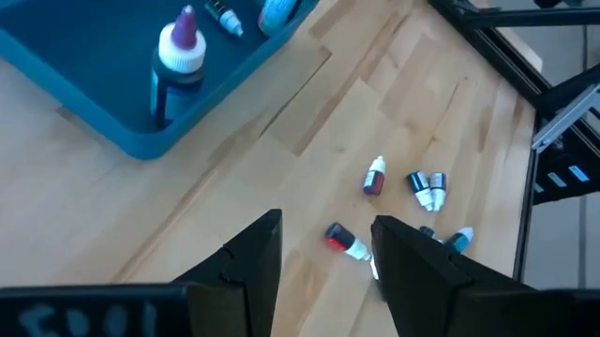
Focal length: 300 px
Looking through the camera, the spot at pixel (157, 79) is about 20.5 cm away.
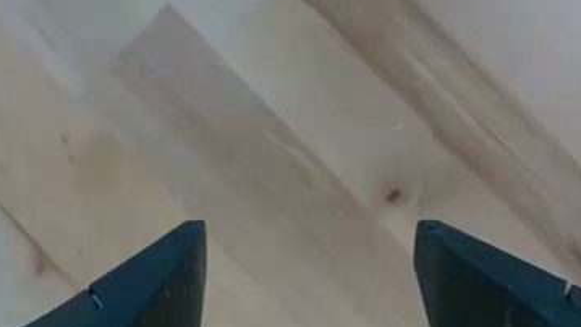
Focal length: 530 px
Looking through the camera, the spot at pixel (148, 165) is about 17.0 cm away.
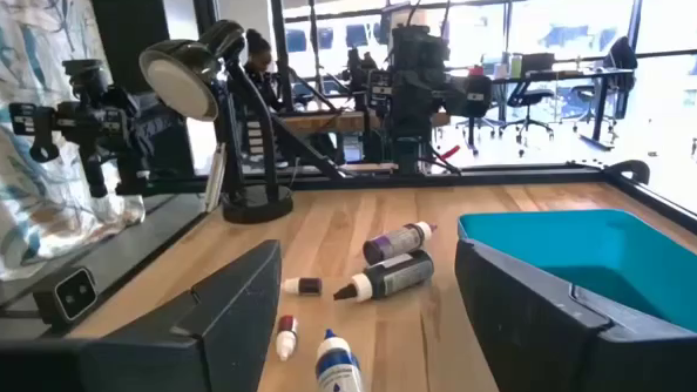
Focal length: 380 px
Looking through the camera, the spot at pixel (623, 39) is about 403.9 cm away.
